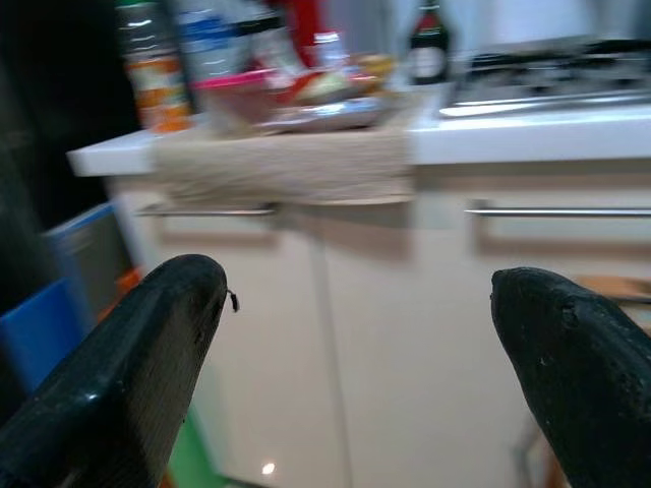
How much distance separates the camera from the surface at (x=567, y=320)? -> About 7.2 centimetres.
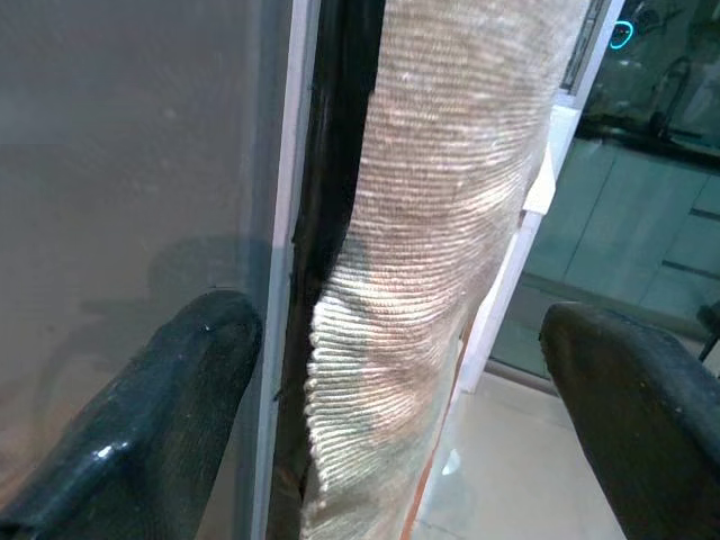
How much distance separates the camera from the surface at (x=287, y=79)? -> About 8.9 centimetres.
